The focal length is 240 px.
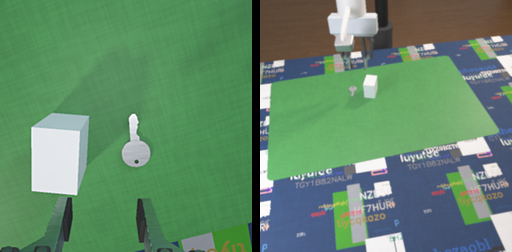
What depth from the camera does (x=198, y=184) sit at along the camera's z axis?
23.2cm

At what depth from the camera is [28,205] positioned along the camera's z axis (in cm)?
23.4

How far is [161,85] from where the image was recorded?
0.684 feet

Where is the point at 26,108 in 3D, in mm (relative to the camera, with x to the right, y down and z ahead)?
(-90, -16, 210)

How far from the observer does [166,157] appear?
8.85 inches

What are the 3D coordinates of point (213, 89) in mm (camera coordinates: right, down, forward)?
(74, -31, 211)

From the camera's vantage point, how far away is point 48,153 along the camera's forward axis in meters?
0.166

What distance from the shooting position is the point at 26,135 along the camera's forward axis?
21.6cm

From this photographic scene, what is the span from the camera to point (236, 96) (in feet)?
0.699

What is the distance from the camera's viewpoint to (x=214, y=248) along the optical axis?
251mm

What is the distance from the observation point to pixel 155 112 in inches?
8.44
